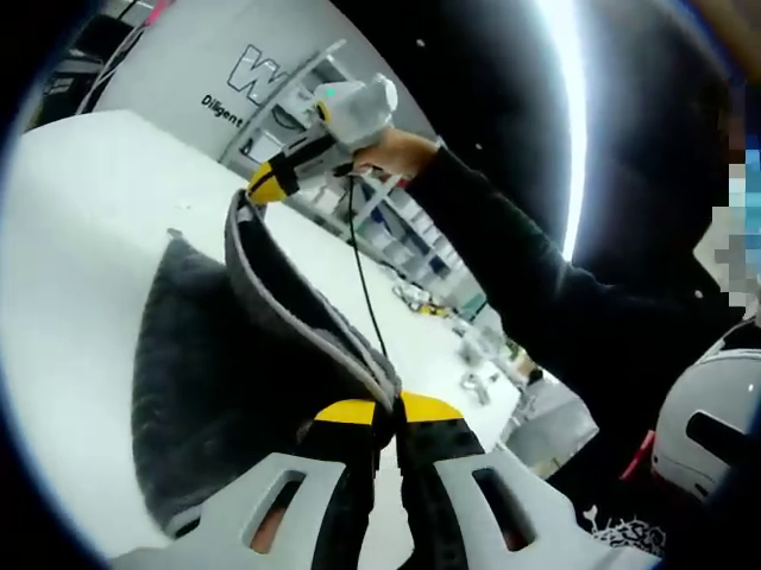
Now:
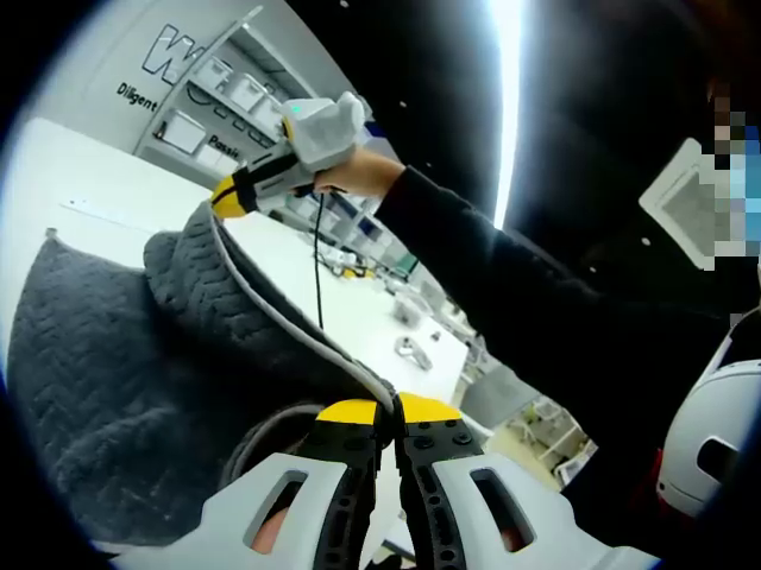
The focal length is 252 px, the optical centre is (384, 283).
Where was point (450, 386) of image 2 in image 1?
[500, 424]
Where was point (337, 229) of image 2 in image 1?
[408, 264]
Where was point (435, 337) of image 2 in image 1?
[493, 379]
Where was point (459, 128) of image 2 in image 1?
[531, 174]
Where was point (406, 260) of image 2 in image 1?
[473, 303]
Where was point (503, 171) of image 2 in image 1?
[571, 219]
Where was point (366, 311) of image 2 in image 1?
[438, 347]
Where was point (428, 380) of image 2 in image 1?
[483, 415]
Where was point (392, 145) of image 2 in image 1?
hidden
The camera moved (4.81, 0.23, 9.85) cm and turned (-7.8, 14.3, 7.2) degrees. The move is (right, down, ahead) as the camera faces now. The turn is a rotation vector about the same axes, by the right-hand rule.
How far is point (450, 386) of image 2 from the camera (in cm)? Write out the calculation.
Match in image 1: (500, 424)
Lens distortion: too large to triangulate
Depth by eye ≈ 69.5 cm
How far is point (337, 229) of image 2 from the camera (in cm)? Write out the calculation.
Match in image 1: (408, 264)
Lens distortion: small
Corrected for the turn = (408, 264) rotated by (7.8, -14.3, -7.2) degrees = (340, 230)
Disparity in x = 340 - 337 = 3 px, too small to triangulate
Depth by eye ≈ 388.4 cm
